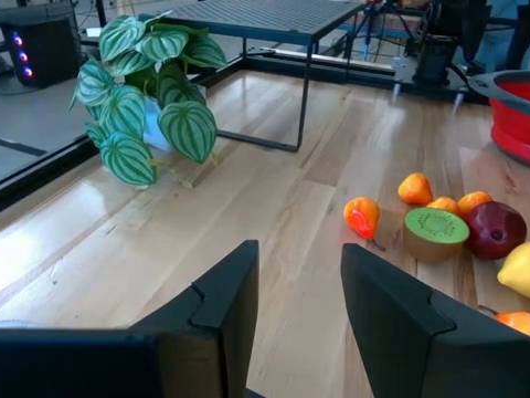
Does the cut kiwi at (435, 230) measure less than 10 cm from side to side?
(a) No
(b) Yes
(b) Yes
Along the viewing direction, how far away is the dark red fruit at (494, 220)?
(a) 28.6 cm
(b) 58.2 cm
(a) 28.6 cm
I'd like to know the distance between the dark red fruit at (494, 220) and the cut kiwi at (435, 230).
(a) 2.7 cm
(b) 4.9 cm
(b) 4.9 cm
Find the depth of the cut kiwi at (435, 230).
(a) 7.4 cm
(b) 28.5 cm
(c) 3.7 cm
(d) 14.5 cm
(b) 28.5 cm
